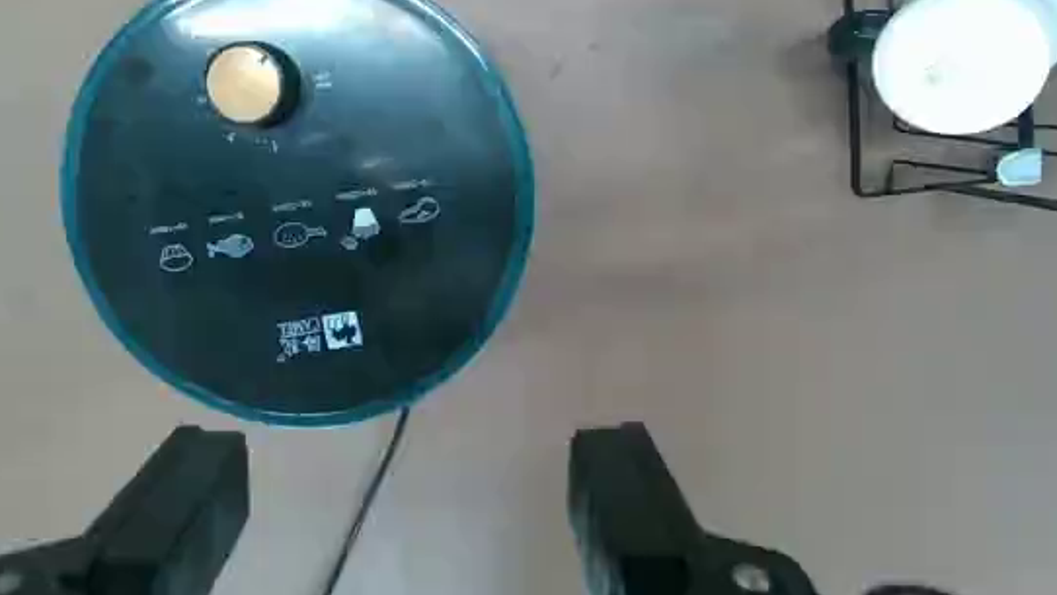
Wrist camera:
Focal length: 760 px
hey, quick one: which side does the knob need to scoot toward to be centred horizontally in the picture?
[1] right
[2] left
-> 1
Is the fryer too wide for the robot's fingers, which open to 50 centimeters?
[1] Yes
[2] No
-> 2
Tell me if the knob is up or down from the fryer in this photo.
[1] down
[2] up
-> 2
